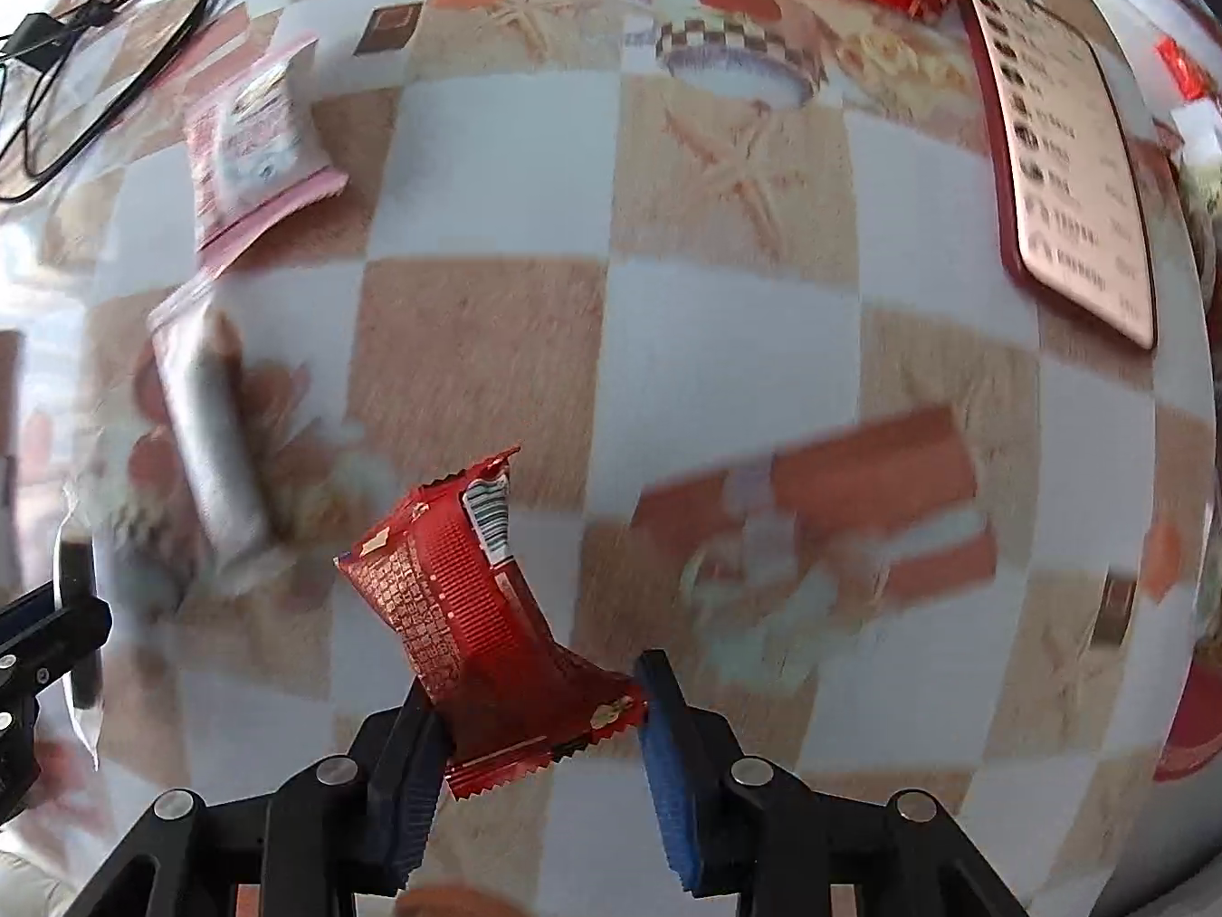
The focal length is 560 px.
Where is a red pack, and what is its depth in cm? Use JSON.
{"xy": [521, 702], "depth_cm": 9.9}
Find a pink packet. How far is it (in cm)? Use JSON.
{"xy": [255, 150], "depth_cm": 15.4}
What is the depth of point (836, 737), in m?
0.164
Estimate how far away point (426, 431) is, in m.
0.173
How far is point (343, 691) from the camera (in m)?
0.186
